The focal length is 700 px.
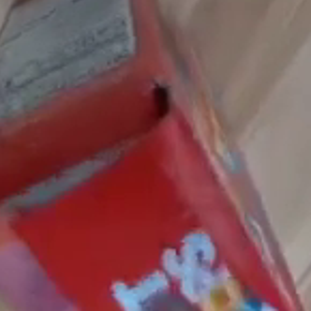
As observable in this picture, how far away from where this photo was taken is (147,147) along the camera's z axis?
0.097 m

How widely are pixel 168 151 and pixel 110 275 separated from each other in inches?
0.81

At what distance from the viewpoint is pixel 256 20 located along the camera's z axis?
0.218 m

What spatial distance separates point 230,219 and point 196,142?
1.3cm

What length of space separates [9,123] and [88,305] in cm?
3.1

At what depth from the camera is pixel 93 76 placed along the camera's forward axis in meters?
0.110

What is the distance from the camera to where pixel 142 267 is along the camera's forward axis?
102 mm

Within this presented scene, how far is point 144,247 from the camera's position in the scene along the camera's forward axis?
10.1 centimetres

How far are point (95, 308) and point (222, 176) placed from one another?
0.097ft

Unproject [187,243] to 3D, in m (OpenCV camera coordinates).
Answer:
(0.005, 0.013, 0.102)

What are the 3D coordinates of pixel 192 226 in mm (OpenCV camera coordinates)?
(5, 10, 101)

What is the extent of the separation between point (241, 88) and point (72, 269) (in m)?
0.137

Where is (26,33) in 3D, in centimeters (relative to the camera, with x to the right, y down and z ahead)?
(-3.0, -2.8, 16.8)

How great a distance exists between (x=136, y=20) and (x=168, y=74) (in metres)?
0.025

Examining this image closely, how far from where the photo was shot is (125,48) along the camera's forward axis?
4.52 inches

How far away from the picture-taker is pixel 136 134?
0.098 meters

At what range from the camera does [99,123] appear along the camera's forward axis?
0.331 feet

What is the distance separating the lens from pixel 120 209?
0.325ft
